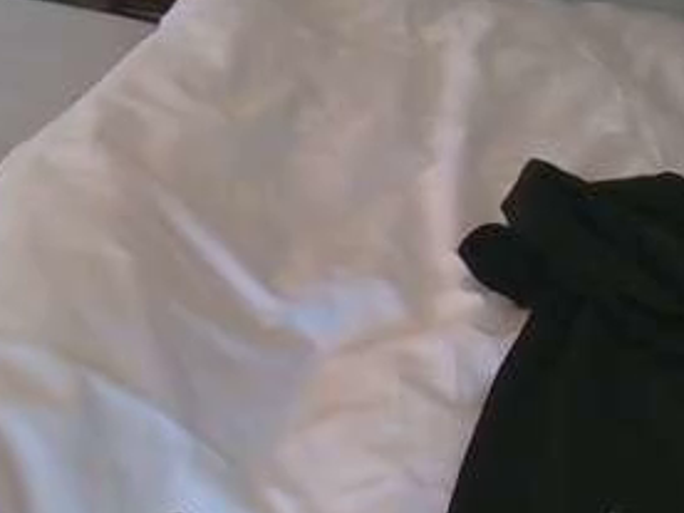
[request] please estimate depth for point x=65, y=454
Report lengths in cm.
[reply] 34
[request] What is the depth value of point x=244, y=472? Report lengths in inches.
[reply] 16
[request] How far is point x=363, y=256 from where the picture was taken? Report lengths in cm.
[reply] 58
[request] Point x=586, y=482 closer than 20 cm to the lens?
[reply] No.
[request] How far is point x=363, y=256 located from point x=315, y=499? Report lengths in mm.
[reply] 209
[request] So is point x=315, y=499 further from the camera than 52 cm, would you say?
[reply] No.
